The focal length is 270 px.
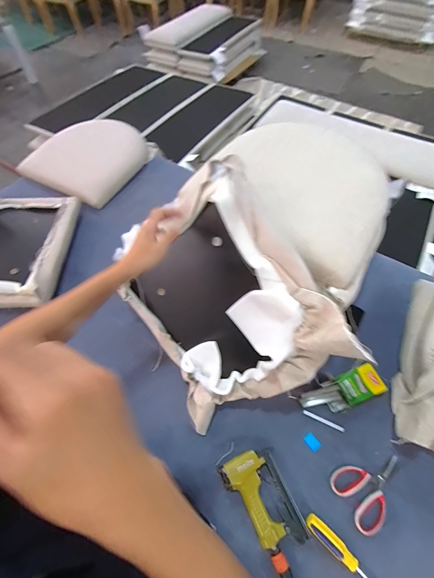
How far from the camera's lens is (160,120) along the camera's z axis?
1935 mm

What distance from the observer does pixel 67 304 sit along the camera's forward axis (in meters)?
0.442

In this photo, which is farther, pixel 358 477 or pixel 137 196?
pixel 137 196

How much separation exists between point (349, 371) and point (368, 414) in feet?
0.376

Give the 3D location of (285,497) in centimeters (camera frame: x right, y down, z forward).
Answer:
(15.4, 47.0, 60.8)

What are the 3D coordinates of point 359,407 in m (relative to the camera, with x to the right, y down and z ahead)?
(0.373, 0.309, 0.705)

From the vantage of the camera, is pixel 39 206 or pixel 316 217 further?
pixel 39 206

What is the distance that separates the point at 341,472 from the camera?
0.643m

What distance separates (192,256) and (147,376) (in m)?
0.370

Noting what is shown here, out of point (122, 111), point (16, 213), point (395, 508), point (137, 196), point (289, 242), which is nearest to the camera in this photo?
point (289, 242)

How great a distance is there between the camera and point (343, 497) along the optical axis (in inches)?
24.06

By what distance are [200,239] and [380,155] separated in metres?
1.523

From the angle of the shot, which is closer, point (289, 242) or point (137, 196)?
point (289, 242)

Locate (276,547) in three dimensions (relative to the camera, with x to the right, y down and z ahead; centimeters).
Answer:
(12.4, 53.7, 56.1)

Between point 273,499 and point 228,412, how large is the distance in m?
0.206

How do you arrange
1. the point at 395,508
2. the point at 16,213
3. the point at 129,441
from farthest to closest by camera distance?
the point at 16,213, the point at 395,508, the point at 129,441

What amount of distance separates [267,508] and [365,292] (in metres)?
0.686

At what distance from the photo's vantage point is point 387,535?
0.582 meters

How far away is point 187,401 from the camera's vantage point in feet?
2.300

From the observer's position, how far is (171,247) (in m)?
0.662

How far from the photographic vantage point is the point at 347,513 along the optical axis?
597 millimetres

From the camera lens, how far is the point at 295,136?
70.9 centimetres

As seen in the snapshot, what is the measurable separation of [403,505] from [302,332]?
0.478 metres
